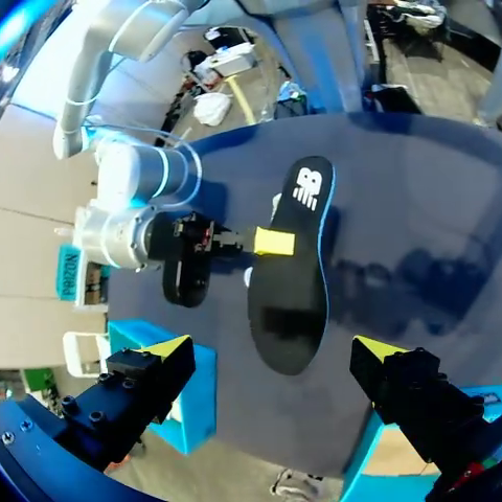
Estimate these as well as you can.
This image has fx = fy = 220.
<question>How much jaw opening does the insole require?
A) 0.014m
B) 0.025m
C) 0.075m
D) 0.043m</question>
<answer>C</answer>
